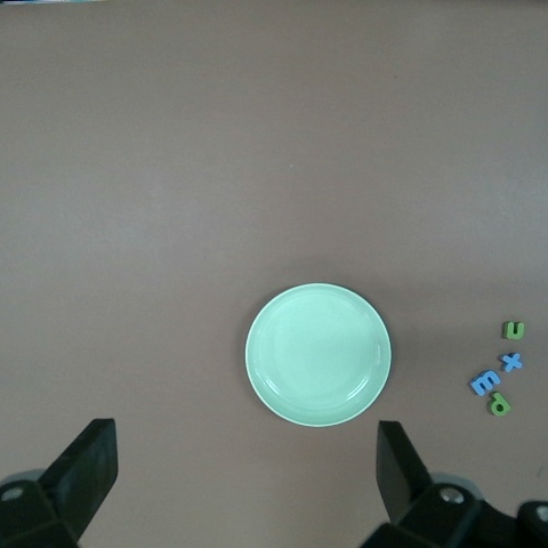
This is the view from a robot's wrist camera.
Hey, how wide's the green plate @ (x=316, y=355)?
8 inches

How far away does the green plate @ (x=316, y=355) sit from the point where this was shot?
25 inches

